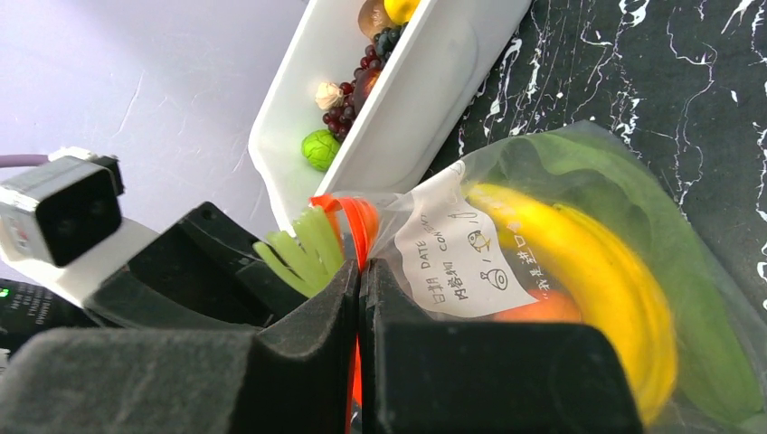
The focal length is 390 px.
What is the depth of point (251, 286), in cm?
22.4
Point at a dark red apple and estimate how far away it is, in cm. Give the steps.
Pixel: (360, 88)
Opposite edges: (354, 104), (373, 69)
Size in the image = sqrt((373 - 354)^2 + (104 - 69)^2) = 40 px
Actual size ≈ 5.7 cm
Distance from the camera = focal length * actual size / size in the image = 390 * 5.7 / 40 = 55.6 cm
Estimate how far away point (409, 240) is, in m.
0.170
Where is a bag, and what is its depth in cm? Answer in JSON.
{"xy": [619, 276], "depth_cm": 22.3}
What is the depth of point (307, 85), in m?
0.658
